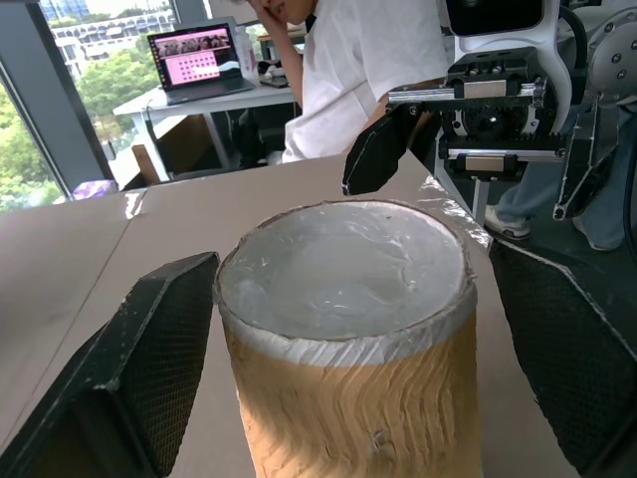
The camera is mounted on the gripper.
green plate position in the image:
Not visible.
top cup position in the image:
348,328
